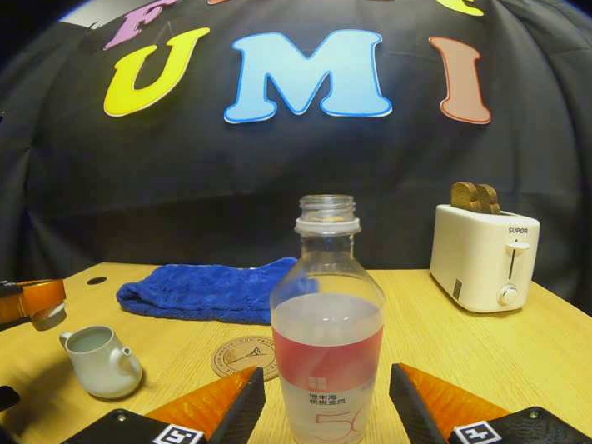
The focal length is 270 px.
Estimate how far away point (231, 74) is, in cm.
44.0
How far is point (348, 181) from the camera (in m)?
0.505
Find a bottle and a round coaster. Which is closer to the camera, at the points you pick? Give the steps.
Bottle: at (328, 298), depth ≈ 10.9 cm
Round coaster: at (246, 352), depth ≈ 25.6 cm
Depths: 10.9 < 25.6
Closer to the camera: bottle
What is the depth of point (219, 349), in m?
0.260
